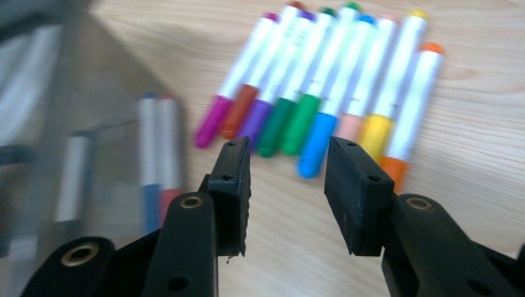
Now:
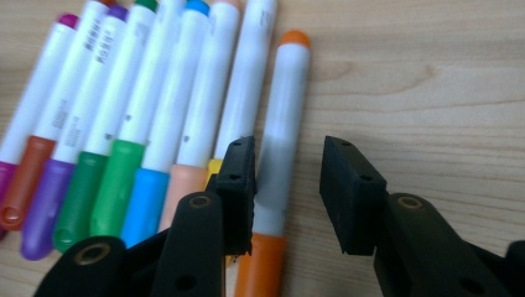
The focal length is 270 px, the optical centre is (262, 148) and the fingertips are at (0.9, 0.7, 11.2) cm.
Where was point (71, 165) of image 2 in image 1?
[271, 104]
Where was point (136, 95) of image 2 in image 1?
[320, 69]
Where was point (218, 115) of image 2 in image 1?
[375, 87]
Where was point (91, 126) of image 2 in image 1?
[287, 84]
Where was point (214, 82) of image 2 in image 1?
[377, 67]
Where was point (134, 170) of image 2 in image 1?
[314, 113]
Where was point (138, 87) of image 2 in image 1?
[322, 64]
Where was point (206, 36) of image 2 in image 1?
[372, 39]
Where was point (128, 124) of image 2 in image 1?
[313, 85]
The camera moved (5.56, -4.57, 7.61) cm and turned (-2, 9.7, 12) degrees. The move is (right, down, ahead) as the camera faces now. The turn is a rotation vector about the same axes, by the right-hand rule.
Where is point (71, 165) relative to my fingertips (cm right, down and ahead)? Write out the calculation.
Match in image 1: (271, 104)
Lens distortion: small
With the camera's turn undone = (271, 104) rotated by (2, -9.7, -12) degrees = (215, 98)
Parallax in x = 215 − 71 = 144 px
Pixels from centre = 215 − 262 = -47 px
Depth = (focal length × move right − pixels from centre × move ahead) / parallax = (270 × 5.56 − (-47) × 7.61) / 144 = (1501.2 − (-357.67)) / 144 = 1858.87 / 144 = 12.9 cm
Right of the camera = (x − centre x) × depth / focal length = (71 − 262) × 12.9 / 270 = -9.1 cm
Down from the camera = (y − centre y) × depth / focal length = (165 − 148) × 12.9 / 270 = 0.8 cm
From the fingertips = (right, down, depth) − fingertips = (-9.1, 0.8, 12.9) − (0.9, 0.7, 11.2) = (-10.0, 0.1, 1.7) cm
If I closed now, would that point be between the fingertips? no
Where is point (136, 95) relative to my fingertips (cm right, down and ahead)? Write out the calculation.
Match in image 1: (320, 69)
Lens distortion: small
With the camera's turn undone = (320, 69) rotated by (2, -9.7, -12) degrees = (256, 55)
Parallax in x = 256 − 136 = 120 px
Pixels from centre = 256 − 262 = -6 px
Depth = (focal length × move right − pixels from centre × move ahead) / parallax = (270 × 5.56 − (-6) × 7.61) / 120 = (1501.2 − (-45.66)) / 120 = 1546.86 / 120 = 12.9 cm
Right of the camera = (x − centre x) × depth / focal length = (136 − 262) × 12.9 / 270 = -6.0 cm
Down from the camera = (y − centre y) × depth / focal length = (95 − 148) × 12.9 / 270 = -2.5 cm
From the fingertips = (right, down, depth) − fingertips = (-6.0, -2.5, 12.9) − (0.9, 0.7, 11.2) = (-6.9, -3.2, 1.7) cm
If I closed now, would that point be between the fingertips? no
